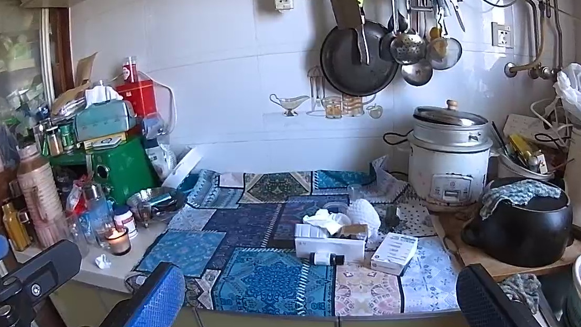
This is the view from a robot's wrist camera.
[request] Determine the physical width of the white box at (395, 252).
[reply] About 3.1 inches across.
